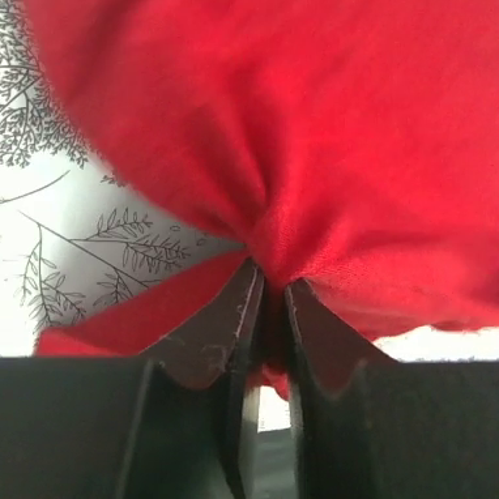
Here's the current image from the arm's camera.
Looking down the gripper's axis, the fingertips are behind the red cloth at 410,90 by 13.9 cm.
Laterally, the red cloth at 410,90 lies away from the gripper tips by 7.3 cm to the right.
